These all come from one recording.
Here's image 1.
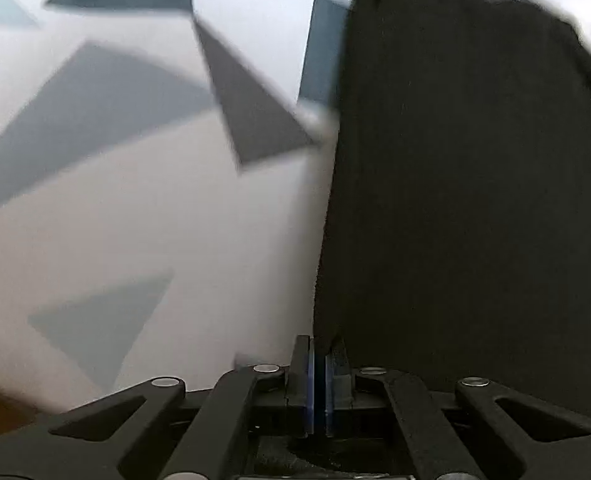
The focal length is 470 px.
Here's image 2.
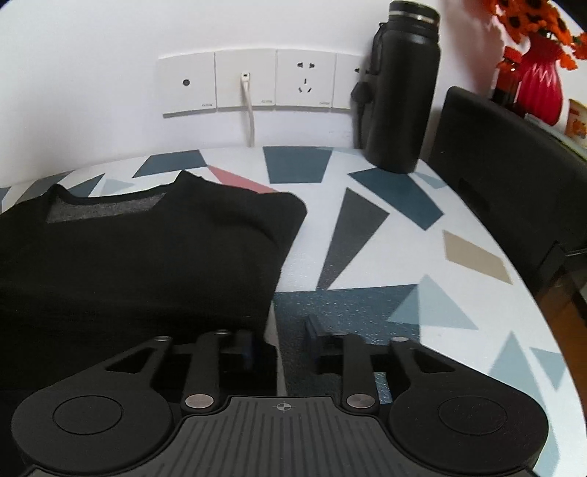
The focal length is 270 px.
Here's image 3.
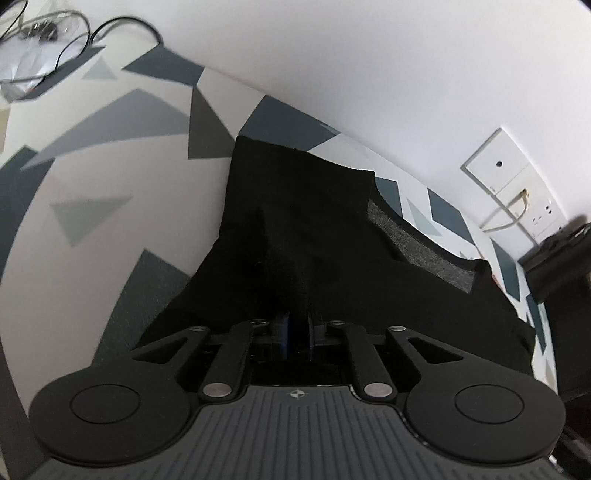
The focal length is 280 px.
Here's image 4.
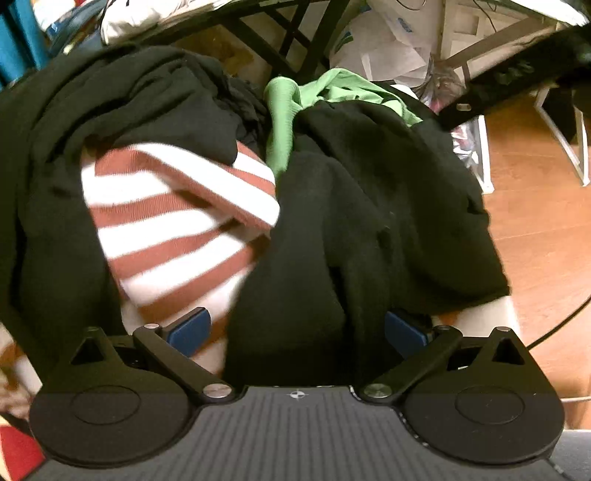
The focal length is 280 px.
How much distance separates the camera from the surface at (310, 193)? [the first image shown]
22.7 cm
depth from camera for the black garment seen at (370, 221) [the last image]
20.5 cm
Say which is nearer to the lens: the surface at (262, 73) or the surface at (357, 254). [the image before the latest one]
the surface at (357, 254)
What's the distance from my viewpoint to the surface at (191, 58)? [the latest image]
16.8 cm
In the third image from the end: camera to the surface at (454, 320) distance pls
17.6 cm
